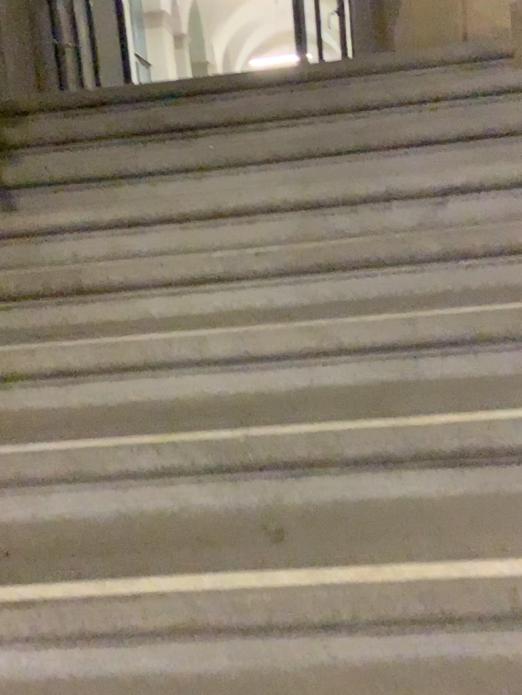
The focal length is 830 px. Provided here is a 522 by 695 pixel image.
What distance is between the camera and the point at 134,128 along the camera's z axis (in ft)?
10.1

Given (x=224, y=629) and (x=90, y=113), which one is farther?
(x=90, y=113)

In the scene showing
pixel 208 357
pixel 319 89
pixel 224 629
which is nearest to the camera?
pixel 224 629

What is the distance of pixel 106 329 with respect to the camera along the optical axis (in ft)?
6.62

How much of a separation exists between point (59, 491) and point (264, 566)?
1.63ft

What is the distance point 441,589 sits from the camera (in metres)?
1.28

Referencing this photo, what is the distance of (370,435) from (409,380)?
0.71 feet

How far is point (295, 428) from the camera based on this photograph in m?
1.63

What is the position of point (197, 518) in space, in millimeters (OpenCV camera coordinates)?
(-119, 320, 1552)

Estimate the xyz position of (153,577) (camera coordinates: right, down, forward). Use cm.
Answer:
(-18, 38, 137)

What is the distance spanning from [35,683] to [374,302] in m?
1.12

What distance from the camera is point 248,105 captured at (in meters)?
3.03

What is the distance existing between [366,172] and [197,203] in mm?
513

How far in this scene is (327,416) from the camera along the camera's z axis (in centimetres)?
167

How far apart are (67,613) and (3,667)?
0.14 meters

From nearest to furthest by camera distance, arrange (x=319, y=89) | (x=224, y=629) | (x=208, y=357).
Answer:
1. (x=224, y=629)
2. (x=208, y=357)
3. (x=319, y=89)

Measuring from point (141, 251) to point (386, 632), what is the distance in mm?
1308

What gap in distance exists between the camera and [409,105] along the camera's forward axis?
9.33ft

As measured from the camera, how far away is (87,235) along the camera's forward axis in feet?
7.84

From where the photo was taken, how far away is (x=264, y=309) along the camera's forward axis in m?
2.00

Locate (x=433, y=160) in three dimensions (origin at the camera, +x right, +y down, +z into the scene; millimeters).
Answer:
(518, -562, 2516)

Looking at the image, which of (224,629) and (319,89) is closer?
(224,629)
